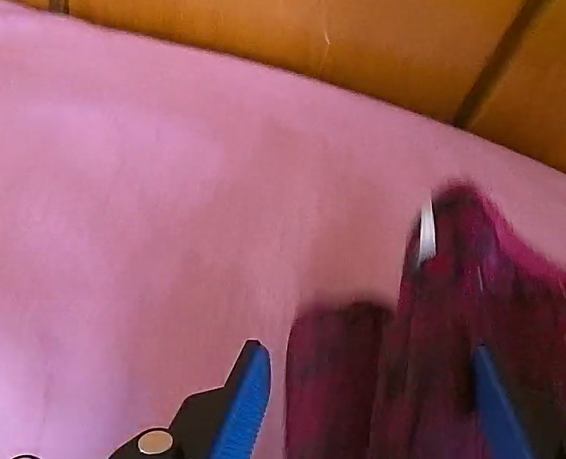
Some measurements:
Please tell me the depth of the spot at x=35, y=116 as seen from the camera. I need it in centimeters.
About 25 centimeters.

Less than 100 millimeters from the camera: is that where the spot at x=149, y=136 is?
No.

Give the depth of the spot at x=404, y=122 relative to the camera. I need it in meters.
0.33 meters from the camera.

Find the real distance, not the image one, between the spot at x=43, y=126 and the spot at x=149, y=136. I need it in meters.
About 0.07 meters.

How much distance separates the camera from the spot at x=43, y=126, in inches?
Maybe 10 inches.

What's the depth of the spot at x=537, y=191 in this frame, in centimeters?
About 32 centimeters.

